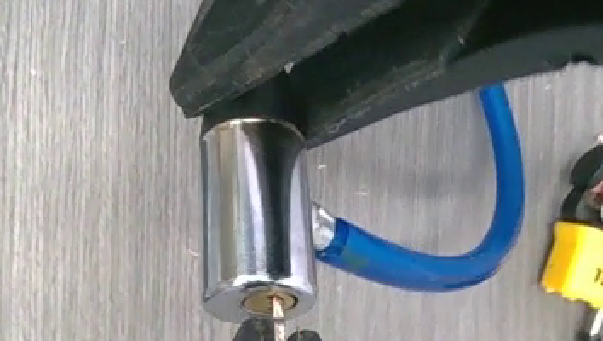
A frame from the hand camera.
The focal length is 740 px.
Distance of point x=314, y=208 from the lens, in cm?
roughly 17.0 centimeters
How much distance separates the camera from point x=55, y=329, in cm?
roughly 30.4 centimeters
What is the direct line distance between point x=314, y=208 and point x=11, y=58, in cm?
roughly 19.2 centimeters
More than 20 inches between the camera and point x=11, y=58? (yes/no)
no
